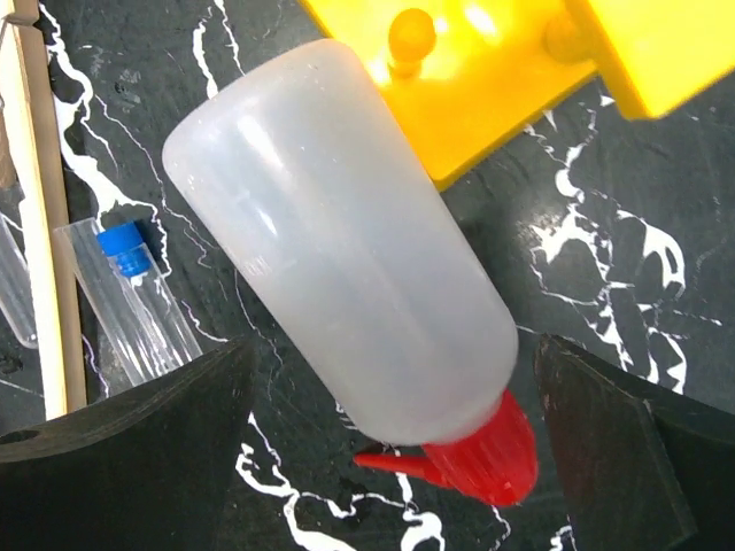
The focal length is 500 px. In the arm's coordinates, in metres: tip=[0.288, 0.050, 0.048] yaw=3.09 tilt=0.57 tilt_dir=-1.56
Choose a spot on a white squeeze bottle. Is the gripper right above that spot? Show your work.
White squeeze bottle: pixel (339, 253)
Going straight down, the gripper lands at: (375, 339)
Offset right in the picture ~ -0.006 m
Offset up in the picture ~ 0.034 m
Picture right, in the arm's axes = (cos(yaw), sin(yaw)) = (cos(3.09), sin(3.09)) = (-0.999, 0.052)
Picture up, in the arm's axes = (-sin(yaw), cos(yaw)) = (-0.052, -0.999)
Move = offset right * picture right + offset up * picture up = -0.006 * (-0.999, 0.052) + 0.034 * (-0.052, -0.999) = (0.004, -0.034) m
Target = tip + move = (0.288, 0.050) + (0.004, -0.034) = (0.292, 0.016) m
Length of the move = sqrt(0.004**2 + (-0.034)**2) = 0.034 m
Lined up (within 0.02 m)? 0.034 >= 0.02, so no
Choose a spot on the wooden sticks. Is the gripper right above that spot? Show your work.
Wooden sticks: pixel (29, 207)
Going straight down, the gripper lands at: (375, 339)
Offset right in the picture ~ -0.113 m
Offset up in the picture ~ 0.036 m
Picture right, in the arm's axes = (cos(yaw), sin(yaw)) = (cos(3.09), sin(3.09)) = (-0.999, 0.052)
Picture up, in the arm's axes = (-sin(yaw), cos(yaw)) = (-0.052, -0.999)
Move = offset right * picture right + offset up * picture up = -0.113 * (-0.999, 0.052) + 0.036 * (-0.052, -0.999) = (0.111, -0.042) m
Target = tip + move = (0.288, 0.050) + (0.111, -0.042) = (0.399, 0.008) m
Length of the move = sqrt(0.111**2 + (-0.042)**2) = 0.119 m
Lined up (within 0.02 m)? 0.119 >= 0.02, so no
